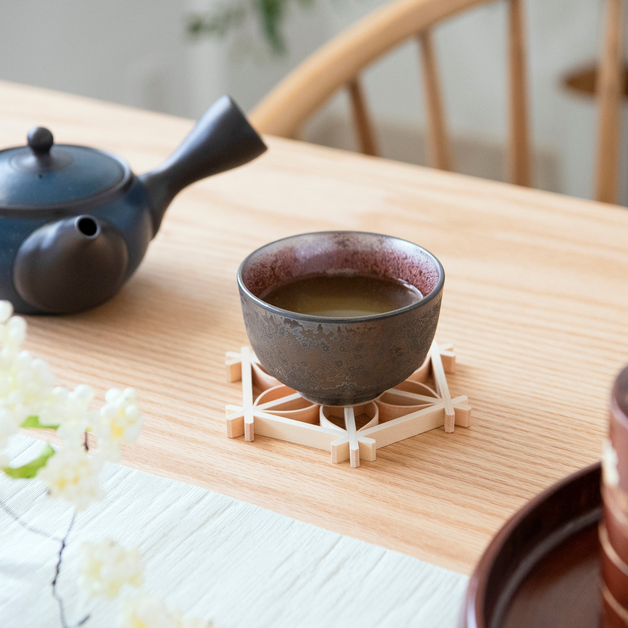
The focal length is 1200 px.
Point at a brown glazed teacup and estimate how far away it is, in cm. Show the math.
Pixel: (341, 341)
Edges: (243, 312), (437, 316)
Apparent size = sqrt((437 - 243)^2 + (316 - 312)^2) = 194 px
True size ≈ 8.3 cm
Depth = focal length * true size / apparent size = 1200 * 8.3 / 194 = 51.3 cm
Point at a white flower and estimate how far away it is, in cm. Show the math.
Pixel: (117, 422)
Edges: (107, 459), (127, 388)
Apparent size = sqrt((127 - 107)^2 + (459 - 388)^2) = 74 px
True size ≈ 2.5 cm
Depth = focal length * true size / apparent size = 1200 * 2.5 / 74 = 40.5 cm
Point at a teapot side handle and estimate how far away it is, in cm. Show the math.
Pixel: (203, 155)
Edges: (150, 199), (245, 118)
Apparent size = sqrt((245 - 150)^2 + (199 - 118)^2) = 125 px
True size ≈ 6.7 cm
Depth = focal length * true size / apparent size = 1200 * 6.7 / 125 = 64.3 cm
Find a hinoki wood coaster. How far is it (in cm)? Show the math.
Pixel: (346, 421)
Edges: (225, 410), (470, 408)
Apparent size = sqrt((470 - 225)^2 + (410 - 408)^2) = 245 px
True size ≈ 11.1 cm
Depth = focal length * true size / apparent size = 1200 * 11.1 / 245 = 54.4 cm
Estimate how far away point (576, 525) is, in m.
0.463
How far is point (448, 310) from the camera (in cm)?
64.3
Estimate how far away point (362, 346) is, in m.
0.500
